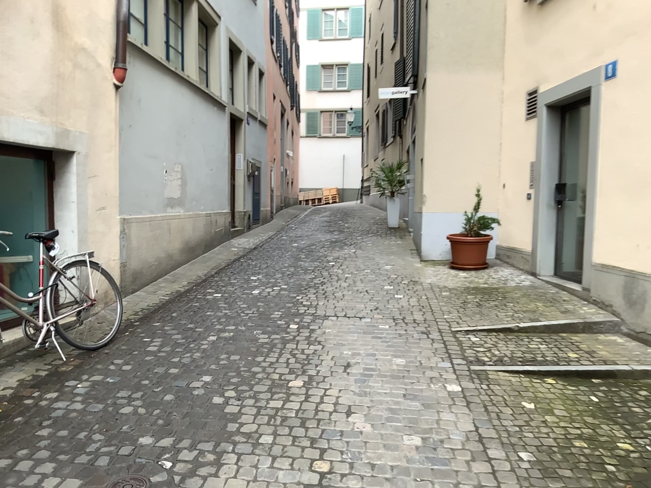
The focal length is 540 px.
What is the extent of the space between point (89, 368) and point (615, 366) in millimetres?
3723

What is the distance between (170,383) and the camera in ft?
11.5

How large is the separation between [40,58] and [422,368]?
3651 mm

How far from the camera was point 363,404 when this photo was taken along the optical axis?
3.21 meters

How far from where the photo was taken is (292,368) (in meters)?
3.75

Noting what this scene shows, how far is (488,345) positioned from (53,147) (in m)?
3.79

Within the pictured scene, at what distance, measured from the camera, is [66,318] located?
3.97m

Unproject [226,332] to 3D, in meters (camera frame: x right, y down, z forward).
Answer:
(-0.79, 0.75, 4.57)

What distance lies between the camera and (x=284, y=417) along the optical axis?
3041mm

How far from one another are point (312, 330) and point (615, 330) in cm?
265

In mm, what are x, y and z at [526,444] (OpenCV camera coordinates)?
(1070, 1042, 2809)

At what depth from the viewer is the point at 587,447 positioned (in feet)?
9.25

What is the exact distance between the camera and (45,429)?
9.37 ft

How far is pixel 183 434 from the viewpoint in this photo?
2.85m

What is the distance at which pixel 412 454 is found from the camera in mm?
2674

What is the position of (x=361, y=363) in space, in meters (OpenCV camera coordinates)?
(0.29, 0.85, 3.86)

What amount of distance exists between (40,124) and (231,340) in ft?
7.27
